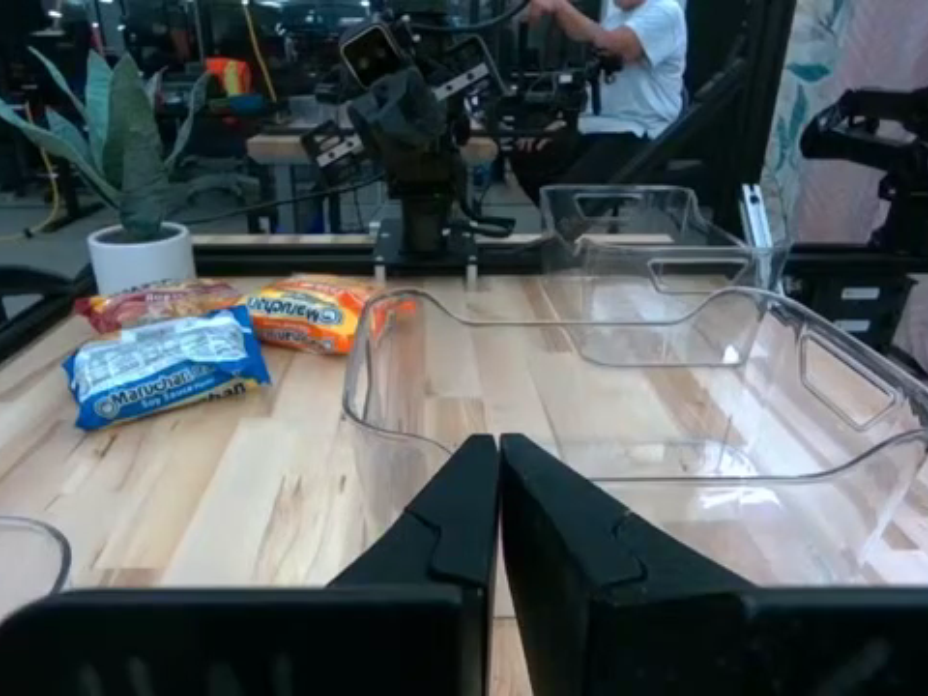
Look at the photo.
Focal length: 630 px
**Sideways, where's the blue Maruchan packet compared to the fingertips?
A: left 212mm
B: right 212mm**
A: left 212mm

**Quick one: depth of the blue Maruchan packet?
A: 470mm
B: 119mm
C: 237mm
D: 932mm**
A: 470mm

